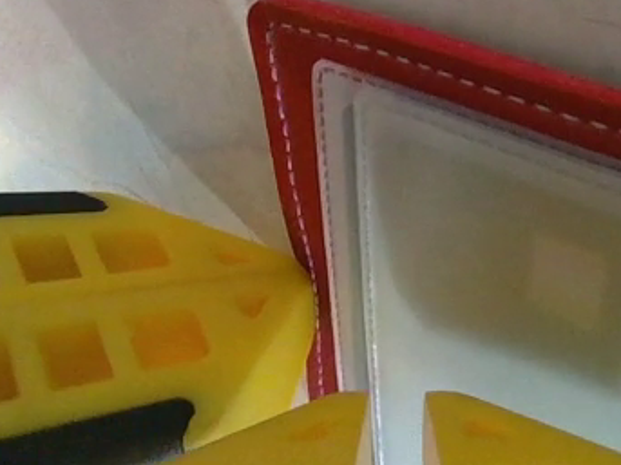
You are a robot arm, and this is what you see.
Input: Of the surface at (585, 87) and the surface at (433, 301), which one is farther from the camera? Answer in a sentence.
Output: Of the surface at (433, 301) and the surface at (585, 87), the one with the larger depth is the surface at (433, 301).
Input: Of the surface at (344, 56) and the surface at (230, 38), which one is farther from the camera? Answer in a sentence.
Output: Of the surface at (230, 38) and the surface at (344, 56), the one with the larger depth is the surface at (230, 38).
Input: If you stretched a string from the surface at (230, 38) straight to the surface at (364, 122), how long would it be? No need to be exact. Answer in a sentence.
Output: From the surface at (230, 38) to the surface at (364, 122) it is 3 cm.
